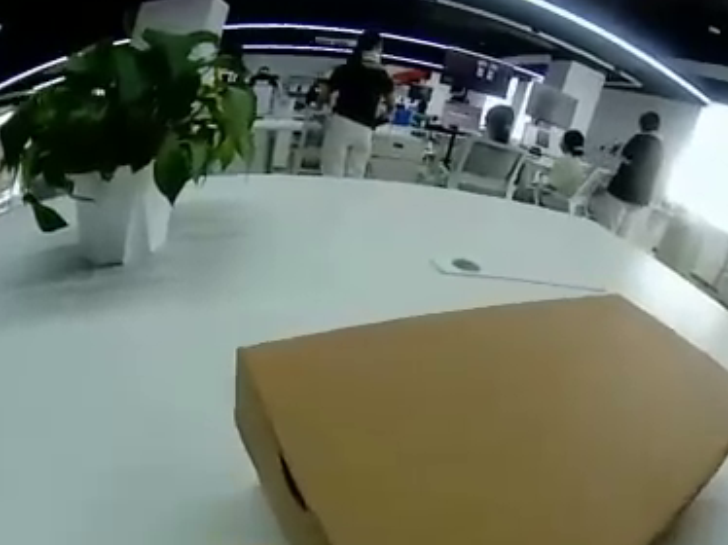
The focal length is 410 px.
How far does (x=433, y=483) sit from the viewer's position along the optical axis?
0.106m

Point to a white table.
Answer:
(47, 403)

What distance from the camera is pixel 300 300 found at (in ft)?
1.371

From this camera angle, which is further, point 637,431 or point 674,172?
point 674,172

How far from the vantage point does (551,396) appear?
148 millimetres

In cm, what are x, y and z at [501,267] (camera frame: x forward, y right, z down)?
(58.3, 20.0, -1.1)

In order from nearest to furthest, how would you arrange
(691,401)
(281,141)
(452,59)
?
(691,401) → (452,59) → (281,141)

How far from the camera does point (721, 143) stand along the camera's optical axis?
3.393 m

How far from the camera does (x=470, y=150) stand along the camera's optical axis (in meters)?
2.616

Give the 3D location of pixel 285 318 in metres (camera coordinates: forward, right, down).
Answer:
(0.382, -0.075, 0.040)

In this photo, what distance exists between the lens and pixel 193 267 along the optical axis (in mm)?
474

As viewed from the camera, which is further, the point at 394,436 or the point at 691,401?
the point at 691,401

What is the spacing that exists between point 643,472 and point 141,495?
259mm

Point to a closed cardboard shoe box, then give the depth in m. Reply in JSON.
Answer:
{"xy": [495, 462], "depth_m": 0.115}

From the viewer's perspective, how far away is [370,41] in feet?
7.878

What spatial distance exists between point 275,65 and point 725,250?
6.754 m

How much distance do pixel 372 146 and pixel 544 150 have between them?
165.2 centimetres

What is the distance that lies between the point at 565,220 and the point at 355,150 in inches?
75.19

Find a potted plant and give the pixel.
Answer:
[129,121]

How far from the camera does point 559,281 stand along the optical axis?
22.53 inches
